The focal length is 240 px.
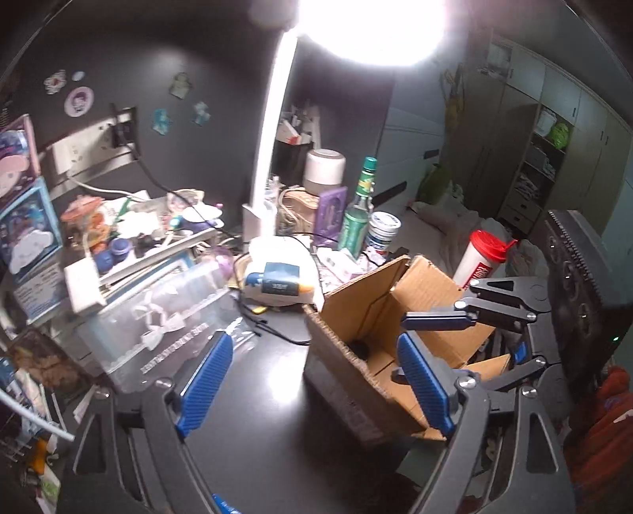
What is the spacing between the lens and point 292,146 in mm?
513

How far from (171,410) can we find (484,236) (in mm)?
520

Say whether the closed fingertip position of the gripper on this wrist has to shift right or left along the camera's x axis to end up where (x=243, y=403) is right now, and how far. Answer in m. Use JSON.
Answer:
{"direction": "left", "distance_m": 0.102}

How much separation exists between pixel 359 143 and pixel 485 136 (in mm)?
2231

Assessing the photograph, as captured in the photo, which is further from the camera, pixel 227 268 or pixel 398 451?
pixel 227 268

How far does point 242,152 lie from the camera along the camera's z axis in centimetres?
48.2

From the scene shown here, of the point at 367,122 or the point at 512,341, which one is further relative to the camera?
the point at 512,341

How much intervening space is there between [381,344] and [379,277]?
16.6 cm

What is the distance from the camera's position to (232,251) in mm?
489

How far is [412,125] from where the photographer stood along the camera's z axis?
917 millimetres

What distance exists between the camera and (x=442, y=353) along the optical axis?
0.29 metres

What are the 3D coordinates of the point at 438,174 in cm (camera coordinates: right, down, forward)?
(77.2, -58.6, 131.0)

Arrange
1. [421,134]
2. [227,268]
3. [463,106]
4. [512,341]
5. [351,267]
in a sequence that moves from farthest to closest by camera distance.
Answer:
[463,106] → [421,134] → [512,341] → [351,267] → [227,268]

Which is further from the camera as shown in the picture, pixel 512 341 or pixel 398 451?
pixel 512 341

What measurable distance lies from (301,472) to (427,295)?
0.29 meters

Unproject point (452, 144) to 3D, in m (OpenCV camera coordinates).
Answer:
(1.418, -1.268, 1.982)

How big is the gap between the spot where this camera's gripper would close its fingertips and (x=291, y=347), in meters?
0.27

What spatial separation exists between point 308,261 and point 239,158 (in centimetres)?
28.9

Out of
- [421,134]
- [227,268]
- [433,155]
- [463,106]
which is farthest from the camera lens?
[463,106]

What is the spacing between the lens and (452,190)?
1923mm

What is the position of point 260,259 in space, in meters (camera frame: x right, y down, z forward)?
(-0.095, -0.013, 0.407)

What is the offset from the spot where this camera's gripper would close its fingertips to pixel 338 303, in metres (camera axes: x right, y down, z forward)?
(0.024, 0.003, 0.120)

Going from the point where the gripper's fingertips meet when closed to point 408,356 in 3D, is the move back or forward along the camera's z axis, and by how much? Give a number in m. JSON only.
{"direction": "back", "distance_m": 0.027}

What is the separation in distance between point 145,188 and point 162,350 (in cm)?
29.4

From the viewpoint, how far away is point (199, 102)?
1.117 feet

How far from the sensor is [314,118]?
1.715 feet

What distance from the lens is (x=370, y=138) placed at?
0.48 meters
